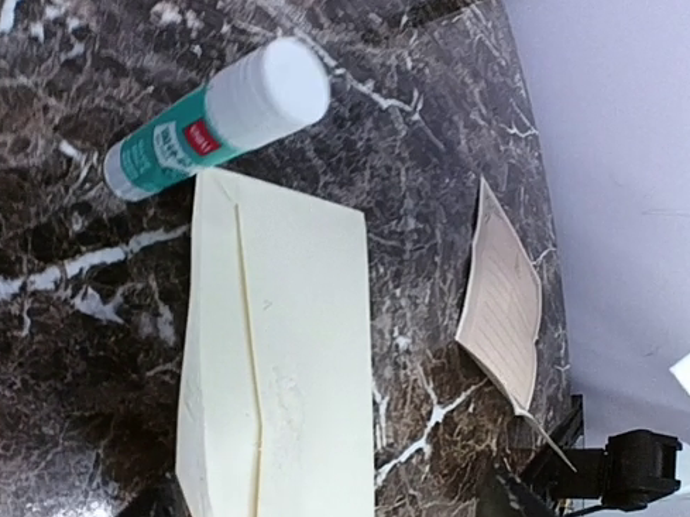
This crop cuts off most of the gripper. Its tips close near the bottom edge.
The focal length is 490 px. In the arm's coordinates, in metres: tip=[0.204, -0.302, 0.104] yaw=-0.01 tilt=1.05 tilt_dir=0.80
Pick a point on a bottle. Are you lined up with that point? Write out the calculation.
Bottle: pixel (273, 92)
Going straight down, the gripper lands at: (125, 440)
Gap right in the picture ≈ -0.013 m (measured parallel to the ground, though from here the point appears right of the landing spot)
Gap up in the picture ≈ 0.089 m
Picture right, in the arm's axes = (cos(yaw), sin(yaw)) = (cos(-0.01), sin(-0.01)) = (1.000, -0.010)
Picture up, in the arm's axes = (-sin(yaw), cos(yaw)) = (0.010, 1.000)
Move = gap right * picture right + gap up * picture up = -0.013 * (1.000, -0.010) + 0.089 * (0.010, 1.000) = (-0.012, 0.089) m
Target = tip + move = (0.204, -0.302) + (-0.012, 0.089) = (0.192, -0.213) m
Distance to move = sqrt((-0.012)^2 + 0.089^2) = 0.090 m
Lined up (within 0.02 m)? 0.090 >= 0.02, so no
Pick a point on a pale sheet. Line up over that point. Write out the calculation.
Pale sheet: pixel (282, 473)
Going straight down, the gripper lands at: (125, 440)
Gap right in the picture ≈ 0.076 m
Gap up in the picture ≈ -0.021 m
Picture right, in the arm's axes = (cos(yaw), sin(yaw)) = (cos(-0.01), sin(-0.01)) = (1.000, -0.010)
Picture up, in the arm's axes = (-sin(yaw), cos(yaw)) = (0.010, 1.000)
Move = gap right * picture right + gap up * picture up = 0.076 * (1.000, -0.010) + (-0.021) * (0.010, 1.000) = (0.076, -0.022) m
Target = tip + move = (0.204, -0.302) + (0.076, -0.022) = (0.280, -0.324) m
Distance to move = sqrt(0.076^2 + (-0.022)^2) = 0.079 m
Lined up before moving (within 0.02 m)? 0.079 >= 0.02, so no
